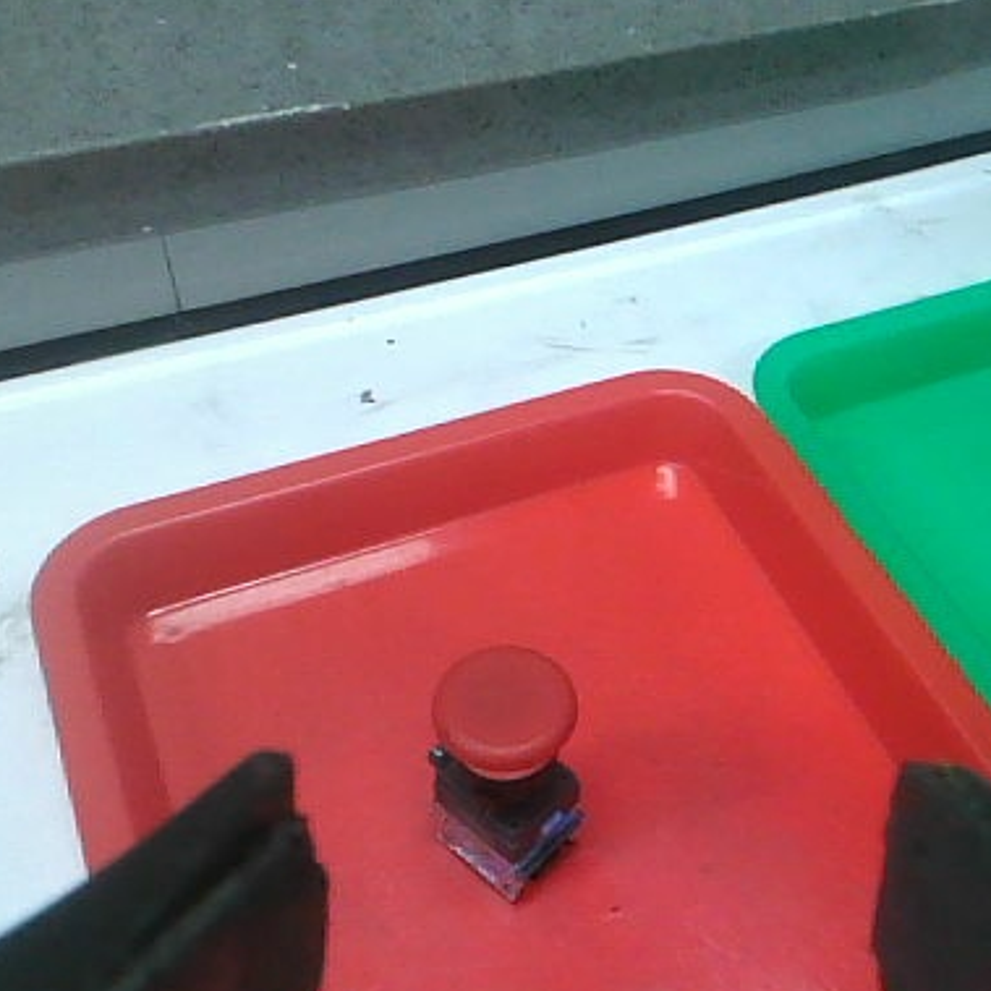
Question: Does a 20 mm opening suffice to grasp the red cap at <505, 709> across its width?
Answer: no

